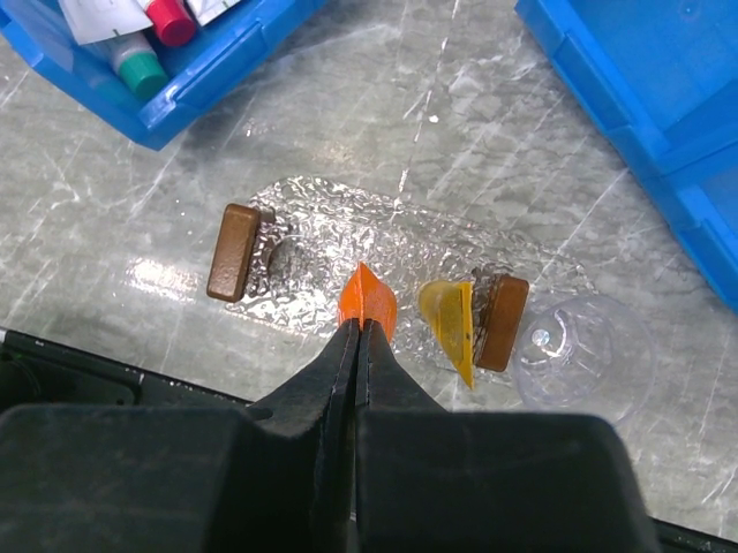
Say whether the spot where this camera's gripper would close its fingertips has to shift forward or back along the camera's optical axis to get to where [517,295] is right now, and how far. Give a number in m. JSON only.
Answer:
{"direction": "forward", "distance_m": 0.122}

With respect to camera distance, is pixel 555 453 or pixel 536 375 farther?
pixel 536 375

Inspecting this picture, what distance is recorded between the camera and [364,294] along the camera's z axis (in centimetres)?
14.7

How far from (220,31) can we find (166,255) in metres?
0.17

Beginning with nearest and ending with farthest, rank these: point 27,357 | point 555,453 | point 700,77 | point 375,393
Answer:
point 555,453, point 375,393, point 700,77, point 27,357

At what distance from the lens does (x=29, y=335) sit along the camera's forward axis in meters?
0.37

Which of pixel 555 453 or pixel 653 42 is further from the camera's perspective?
pixel 653 42

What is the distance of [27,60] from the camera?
238mm

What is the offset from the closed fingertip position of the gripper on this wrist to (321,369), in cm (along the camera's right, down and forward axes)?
(-0.7, 0.2, -5.0)

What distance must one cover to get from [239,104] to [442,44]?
0.529ft

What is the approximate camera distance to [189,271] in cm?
35.9

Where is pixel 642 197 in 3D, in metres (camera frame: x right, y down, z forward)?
(0.206, -0.059, 0.349)

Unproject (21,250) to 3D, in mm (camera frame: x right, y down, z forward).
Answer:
(-286, -19, 360)

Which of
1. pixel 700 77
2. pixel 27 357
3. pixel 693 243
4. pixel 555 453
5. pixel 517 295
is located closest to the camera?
pixel 555 453

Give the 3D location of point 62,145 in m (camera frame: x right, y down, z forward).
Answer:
(-0.247, -0.101, 0.352)

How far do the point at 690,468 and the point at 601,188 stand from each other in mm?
240

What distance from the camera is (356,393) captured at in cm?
8.9

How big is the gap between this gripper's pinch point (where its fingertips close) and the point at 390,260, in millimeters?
208

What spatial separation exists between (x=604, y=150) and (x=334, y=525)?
0.35 m

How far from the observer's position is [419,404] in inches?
3.15

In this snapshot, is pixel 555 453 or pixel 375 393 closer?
pixel 555 453

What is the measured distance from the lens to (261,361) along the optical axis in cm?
36.4

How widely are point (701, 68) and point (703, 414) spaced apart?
10.61 inches

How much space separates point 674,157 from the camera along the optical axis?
28.3cm

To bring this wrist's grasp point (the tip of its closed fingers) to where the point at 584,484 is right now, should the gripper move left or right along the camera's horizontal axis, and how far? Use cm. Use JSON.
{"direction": "right", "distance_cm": 1.9}

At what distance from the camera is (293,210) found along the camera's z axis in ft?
1.16

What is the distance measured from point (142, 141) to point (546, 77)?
0.964ft
